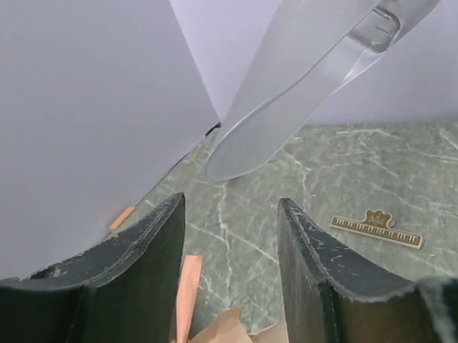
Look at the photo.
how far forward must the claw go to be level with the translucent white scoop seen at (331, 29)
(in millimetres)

71 millimetres along the approach axis.

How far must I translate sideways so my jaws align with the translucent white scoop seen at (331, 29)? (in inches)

About 1.7 inches to the right, I think.

